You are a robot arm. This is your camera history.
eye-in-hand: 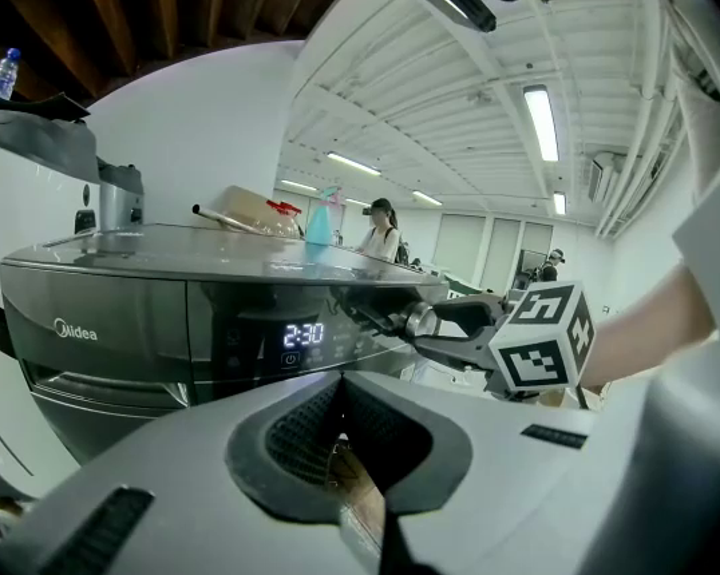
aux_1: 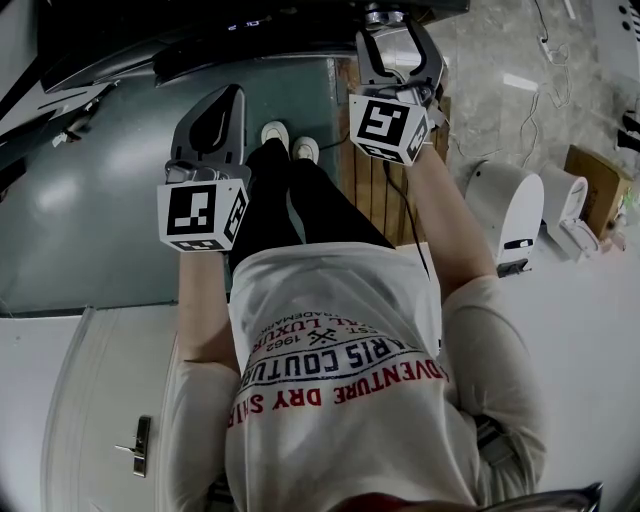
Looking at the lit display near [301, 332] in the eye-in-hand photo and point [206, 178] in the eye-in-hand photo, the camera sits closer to the lit display near [301, 332] in the eye-in-hand photo.
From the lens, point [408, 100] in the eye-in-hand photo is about 73 inches away.
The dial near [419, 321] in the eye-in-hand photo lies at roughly 11 inches from the camera.
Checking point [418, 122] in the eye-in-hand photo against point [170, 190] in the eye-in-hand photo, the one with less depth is point [170, 190] in the eye-in-hand photo.
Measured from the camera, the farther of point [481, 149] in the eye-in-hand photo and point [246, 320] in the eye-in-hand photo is point [481, 149] in the eye-in-hand photo.
